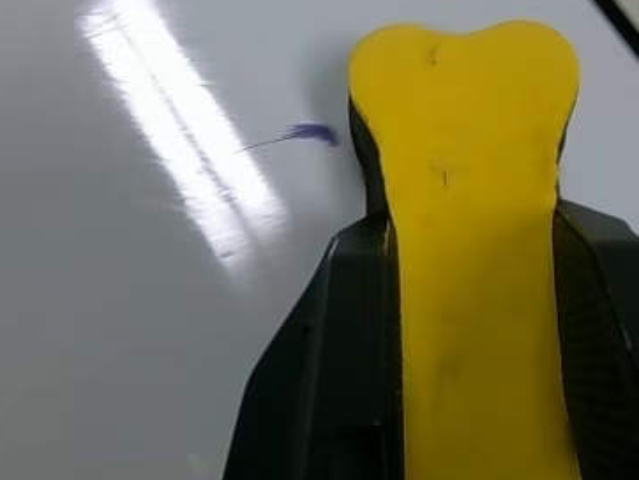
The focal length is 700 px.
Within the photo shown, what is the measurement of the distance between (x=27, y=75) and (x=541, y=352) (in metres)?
0.094

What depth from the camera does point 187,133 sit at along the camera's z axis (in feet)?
0.387

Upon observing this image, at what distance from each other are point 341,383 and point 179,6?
8.3 centimetres

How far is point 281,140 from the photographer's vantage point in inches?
4.67

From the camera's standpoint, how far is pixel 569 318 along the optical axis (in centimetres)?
8.4

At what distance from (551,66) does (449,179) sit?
24 millimetres

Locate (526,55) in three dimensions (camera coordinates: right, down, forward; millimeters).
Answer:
(31, -27, 99)

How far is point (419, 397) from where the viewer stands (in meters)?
0.088

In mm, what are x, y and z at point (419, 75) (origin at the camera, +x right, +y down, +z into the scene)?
(14, -24, 98)

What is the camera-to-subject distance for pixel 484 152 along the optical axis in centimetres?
9.5

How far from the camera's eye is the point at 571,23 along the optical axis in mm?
120

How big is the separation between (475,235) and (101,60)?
0.071 meters

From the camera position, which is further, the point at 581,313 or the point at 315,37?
the point at 315,37

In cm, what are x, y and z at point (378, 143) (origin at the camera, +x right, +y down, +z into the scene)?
(0.8, -1.3, 9.6)

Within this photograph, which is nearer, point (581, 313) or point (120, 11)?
point (581, 313)

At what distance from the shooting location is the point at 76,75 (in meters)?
0.120

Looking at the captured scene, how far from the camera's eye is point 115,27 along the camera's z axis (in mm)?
122

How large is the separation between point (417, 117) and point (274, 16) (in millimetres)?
41

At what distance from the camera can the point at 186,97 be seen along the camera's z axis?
0.119 m
